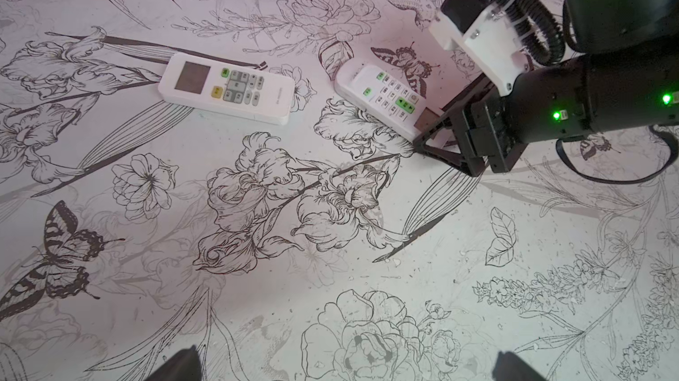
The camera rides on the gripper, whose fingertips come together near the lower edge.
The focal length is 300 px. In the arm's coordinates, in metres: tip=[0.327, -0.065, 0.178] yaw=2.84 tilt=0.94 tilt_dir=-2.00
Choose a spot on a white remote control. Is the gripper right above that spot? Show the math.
White remote control: at (205, 84)
Going straight down, the gripper lands at: (306, 365)
Error right in the image ≈ -0.117 m
Error up in the image ≈ 0.241 m
Image right, in the arm's axes = (cos(yaw), sin(yaw)) = (cos(2.84), sin(2.84)) = (-0.955, 0.297)
Image up, in the arm's axes = (-sin(yaw), cos(yaw)) = (-0.297, -0.955)
Move = error right · image right + error up · image up = -0.117 · (-0.955, 0.297) + 0.241 · (-0.297, -0.955) = (0.040, -0.265) m
Goal = tip + move = (0.327, -0.065) + (0.040, -0.265) = (0.367, -0.330) m
Length of the move = √(0.040² + (-0.265)²) = 0.268 m
Lined up (within 0.02 m)? 0.268 ≥ 0.02, so no
